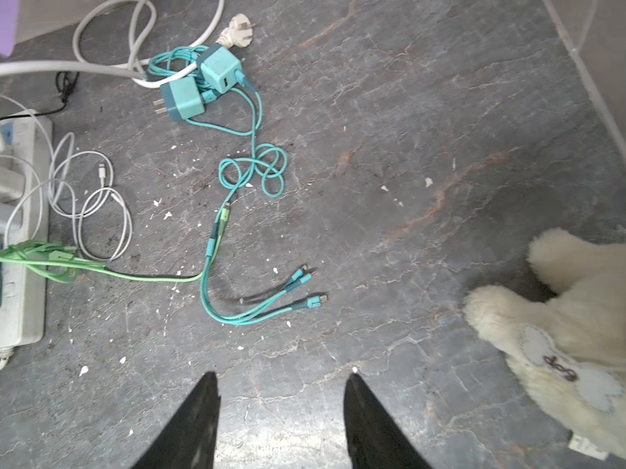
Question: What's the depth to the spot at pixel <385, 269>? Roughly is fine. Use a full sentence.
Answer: The depth of the spot at pixel <385, 269> is 12 in.

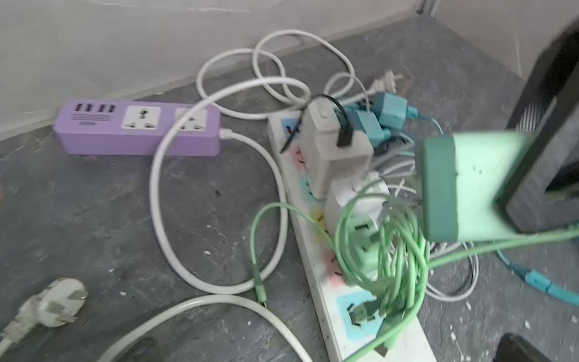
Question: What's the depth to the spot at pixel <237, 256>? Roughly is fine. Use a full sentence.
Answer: The depth of the spot at pixel <237, 256> is 13 in.

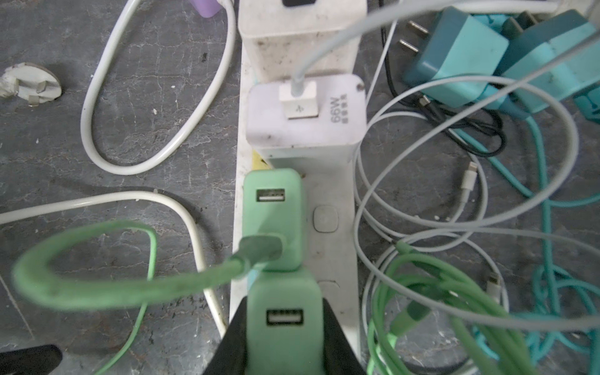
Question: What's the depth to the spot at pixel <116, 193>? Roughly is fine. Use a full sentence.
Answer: The depth of the spot at pixel <116, 193> is 7 in.

